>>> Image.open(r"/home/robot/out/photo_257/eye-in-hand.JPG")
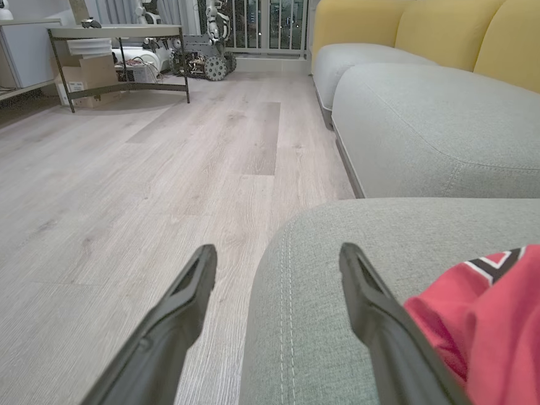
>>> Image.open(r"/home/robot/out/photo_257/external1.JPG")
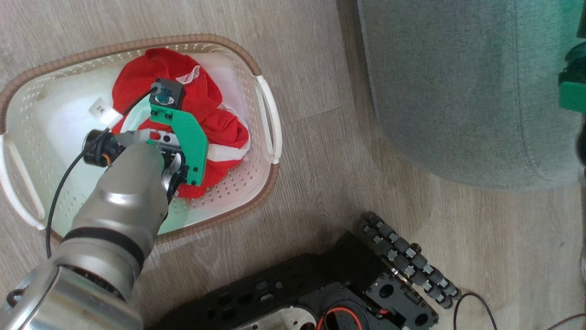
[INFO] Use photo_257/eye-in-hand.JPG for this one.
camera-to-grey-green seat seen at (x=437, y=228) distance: 0.29 meters.
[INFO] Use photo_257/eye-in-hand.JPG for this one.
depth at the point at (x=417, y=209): 0.33 meters.
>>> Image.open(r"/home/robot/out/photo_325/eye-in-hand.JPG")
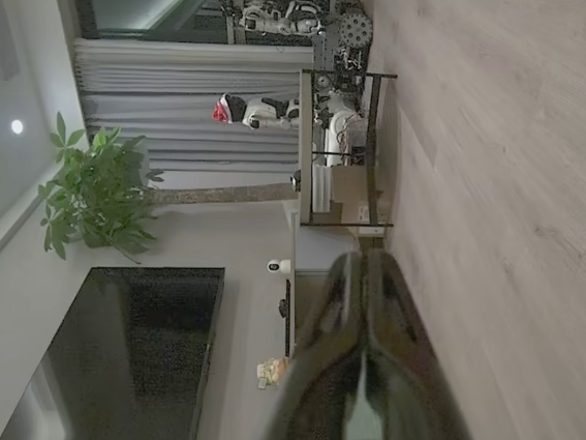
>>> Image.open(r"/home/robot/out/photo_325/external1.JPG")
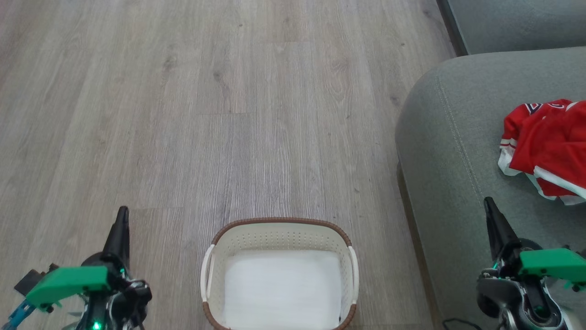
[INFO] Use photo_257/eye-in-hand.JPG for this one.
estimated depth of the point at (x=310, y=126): 1.71 meters.
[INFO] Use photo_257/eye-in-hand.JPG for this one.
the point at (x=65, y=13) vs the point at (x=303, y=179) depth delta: 1.26 meters.
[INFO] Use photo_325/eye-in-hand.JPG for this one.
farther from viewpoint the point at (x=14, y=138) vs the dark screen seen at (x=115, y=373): The point at (x=14, y=138).
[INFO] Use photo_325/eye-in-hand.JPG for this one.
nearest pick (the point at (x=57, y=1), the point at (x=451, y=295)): The point at (x=451, y=295).
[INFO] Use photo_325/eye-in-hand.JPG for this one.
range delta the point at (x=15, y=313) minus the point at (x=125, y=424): 0.91 meters.
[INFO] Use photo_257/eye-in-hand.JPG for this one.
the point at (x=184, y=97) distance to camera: 2.28 meters.
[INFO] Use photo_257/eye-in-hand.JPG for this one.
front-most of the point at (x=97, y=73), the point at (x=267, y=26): The point at (x=97, y=73).
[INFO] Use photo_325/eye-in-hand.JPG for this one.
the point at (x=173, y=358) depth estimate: 2.46 meters.
